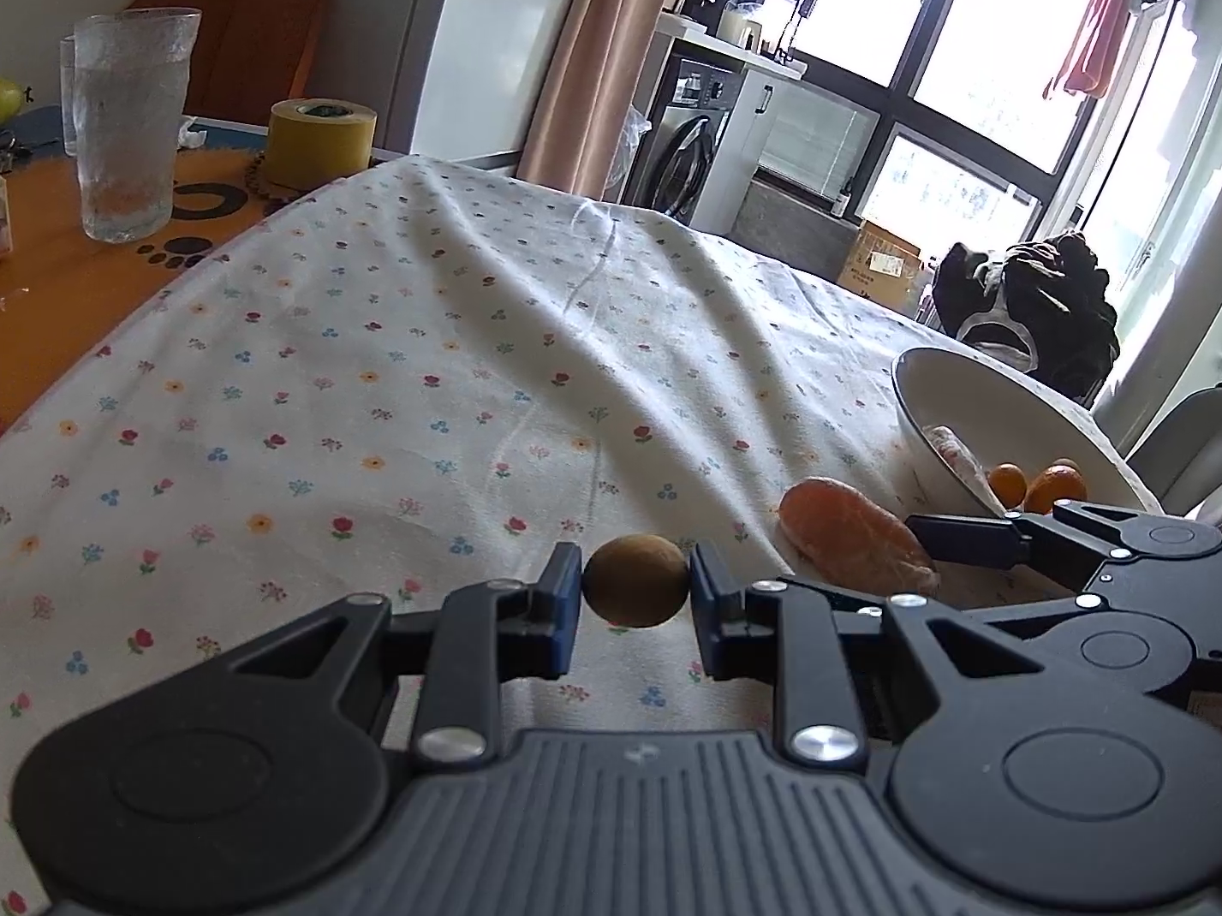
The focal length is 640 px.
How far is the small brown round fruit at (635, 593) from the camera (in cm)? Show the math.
Physical size ≈ 2.1 cm
Endpoints: (635, 534), (635, 627)
Size in the image = 627 − 534 = 93 px
Distance from the camera = focal length × physical size / size in the image = 640 × 2.1 / 93 = 14.5 cm
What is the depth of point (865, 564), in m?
0.228
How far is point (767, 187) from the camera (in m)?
2.700
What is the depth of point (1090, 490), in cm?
32.1
